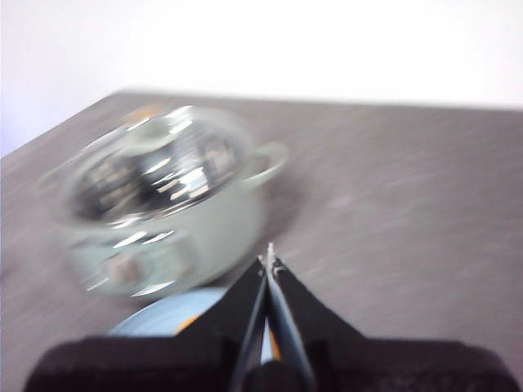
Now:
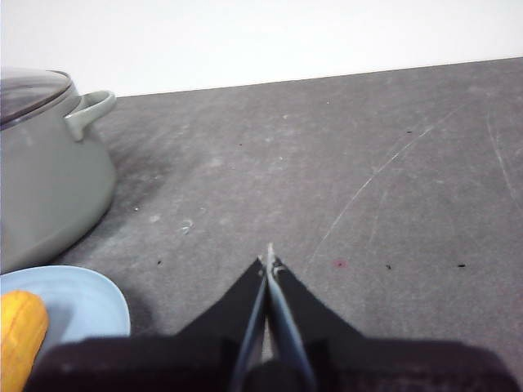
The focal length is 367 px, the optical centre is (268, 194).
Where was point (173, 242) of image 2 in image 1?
[306, 284]
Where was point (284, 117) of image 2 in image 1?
[413, 158]
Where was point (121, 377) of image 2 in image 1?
on the gripper
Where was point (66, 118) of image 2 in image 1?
[241, 182]
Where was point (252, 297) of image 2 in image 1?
on the gripper
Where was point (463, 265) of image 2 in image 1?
out of view
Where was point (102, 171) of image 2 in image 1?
[258, 214]
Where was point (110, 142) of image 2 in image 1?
hidden
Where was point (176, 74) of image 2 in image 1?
[312, 84]
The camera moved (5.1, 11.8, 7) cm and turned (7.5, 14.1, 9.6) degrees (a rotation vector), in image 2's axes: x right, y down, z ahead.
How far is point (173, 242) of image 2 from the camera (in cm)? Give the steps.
Same point in image 1: (306, 284)
Lens distortion: small
Without the rotation = (306, 284) rotated by (-7.5, -14.1, -9.6) degrees = (235, 337)
Shift in y = 337 - 242 = 95 px
Pixels from centre = 337 - 194 = 143 px
Depth = (focal length · move down - pixels from centre · move ahead) / shift = (367 · 11.8 - 143 · 7) / 95 = (4330.6 - 1001) / 95 = 3329.6 / 95 = 35.0 cm
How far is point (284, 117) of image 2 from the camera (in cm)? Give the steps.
Same point in image 1: (413, 158)
Lens distortion: small
Without the rotation = (413, 158) rotated by (-7.5, -14.1, -9.6) degrees = (312, 192)
Shift in y = 192 - 117 = 75 px
Pixels from centre = 192 - 194 = -2 px
Depth = (focal length · move down - pixels from centre · move ahead) / shift = (367 · 11.8 - (-2) · 7) / 75 = (4330.6 - (-14)) / 75 = 4344.6 / 75 = 57.9 cm
